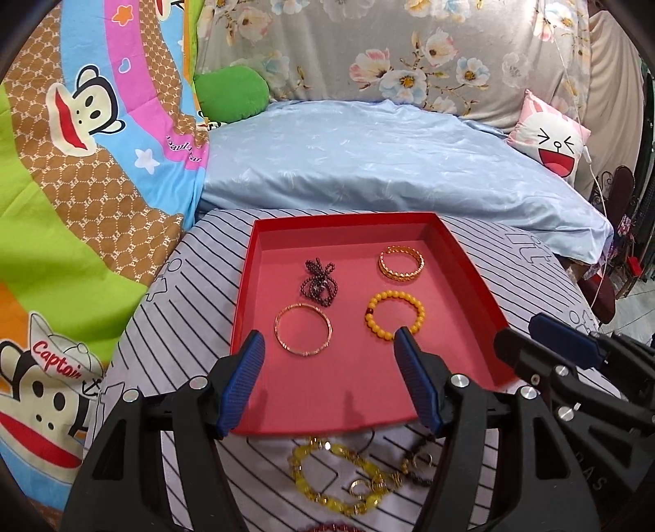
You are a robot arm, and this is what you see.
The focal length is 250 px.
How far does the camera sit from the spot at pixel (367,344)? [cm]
23.2cm.
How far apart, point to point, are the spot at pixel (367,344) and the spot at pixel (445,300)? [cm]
11.1cm.
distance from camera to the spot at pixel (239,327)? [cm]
20.0cm.
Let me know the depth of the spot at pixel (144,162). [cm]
34.5cm.
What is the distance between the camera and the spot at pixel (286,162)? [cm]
46.4cm.
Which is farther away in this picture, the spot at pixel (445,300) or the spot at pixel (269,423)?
The spot at pixel (445,300).
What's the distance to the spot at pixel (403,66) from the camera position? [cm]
80.6cm.
